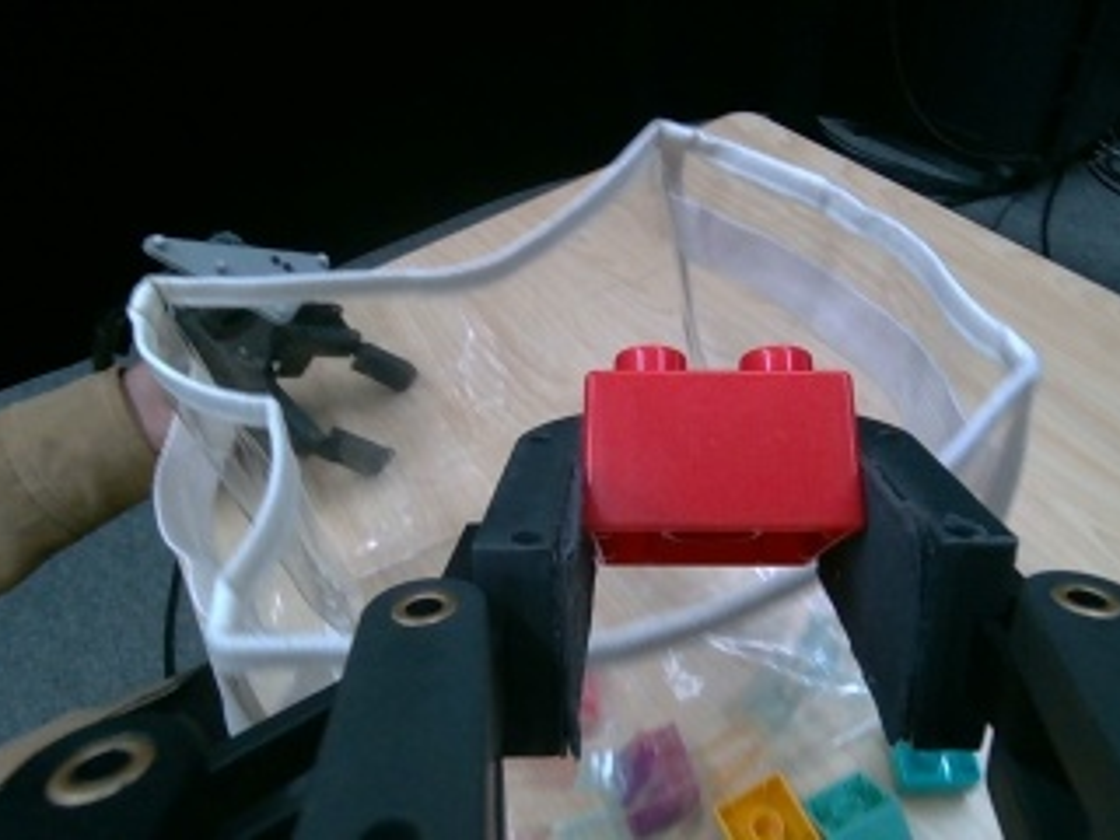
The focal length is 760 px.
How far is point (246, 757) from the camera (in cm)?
6.1
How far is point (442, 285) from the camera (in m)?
0.26
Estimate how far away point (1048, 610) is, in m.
0.07
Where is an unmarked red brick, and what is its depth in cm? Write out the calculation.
Position in the image: (715, 460)
Edges: (582, 456), (859, 456)
Size in pixels = 859 - 582 = 277 px
True size: about 3.3 cm
Distance from the camera = focal length * true size / size in pixels = 760 * 3.3 / 277 = 9.1 cm
